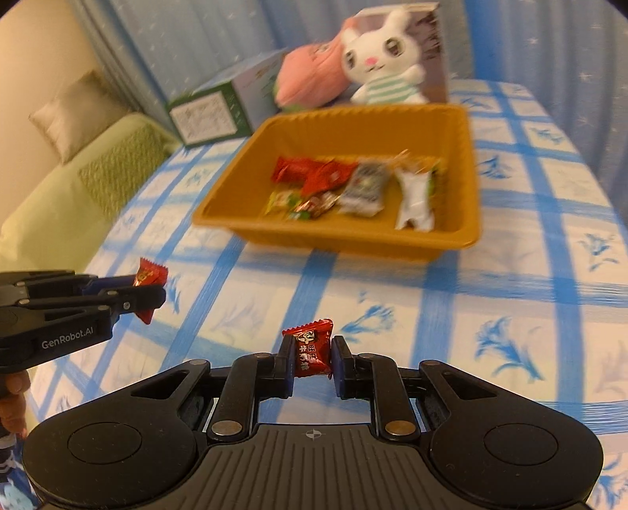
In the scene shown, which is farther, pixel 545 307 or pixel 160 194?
pixel 160 194

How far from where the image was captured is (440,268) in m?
0.25

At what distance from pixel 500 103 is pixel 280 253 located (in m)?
0.48

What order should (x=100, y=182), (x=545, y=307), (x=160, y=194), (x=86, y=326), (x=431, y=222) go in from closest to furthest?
(x=86, y=326) → (x=545, y=307) → (x=431, y=222) → (x=160, y=194) → (x=100, y=182)

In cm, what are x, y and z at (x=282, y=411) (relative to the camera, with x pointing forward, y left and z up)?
(20.7, 2.4, -12.1)

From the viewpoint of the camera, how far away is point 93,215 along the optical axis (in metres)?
1.07

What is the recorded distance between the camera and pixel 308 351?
13.0cm

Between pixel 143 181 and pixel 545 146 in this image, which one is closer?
pixel 545 146

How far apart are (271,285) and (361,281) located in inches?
3.57

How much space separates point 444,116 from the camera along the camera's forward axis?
297 mm

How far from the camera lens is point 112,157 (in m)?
1.02

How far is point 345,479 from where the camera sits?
1.61 inches

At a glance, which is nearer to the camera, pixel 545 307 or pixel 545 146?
pixel 545 307

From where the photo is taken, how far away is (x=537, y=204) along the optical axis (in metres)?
0.25

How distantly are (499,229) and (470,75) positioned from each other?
1.627 ft

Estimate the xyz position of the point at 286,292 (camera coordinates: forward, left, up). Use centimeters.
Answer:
(28.2, 2.6, -3.6)

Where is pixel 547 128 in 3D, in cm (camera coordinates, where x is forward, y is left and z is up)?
(33.0, -37.0, 20.9)

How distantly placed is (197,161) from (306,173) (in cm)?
31.7

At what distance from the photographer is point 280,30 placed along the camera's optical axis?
689 millimetres

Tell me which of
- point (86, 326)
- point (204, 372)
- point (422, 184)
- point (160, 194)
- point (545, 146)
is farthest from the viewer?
point (160, 194)

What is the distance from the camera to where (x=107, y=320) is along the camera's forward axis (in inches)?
5.19

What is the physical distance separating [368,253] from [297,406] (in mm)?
150
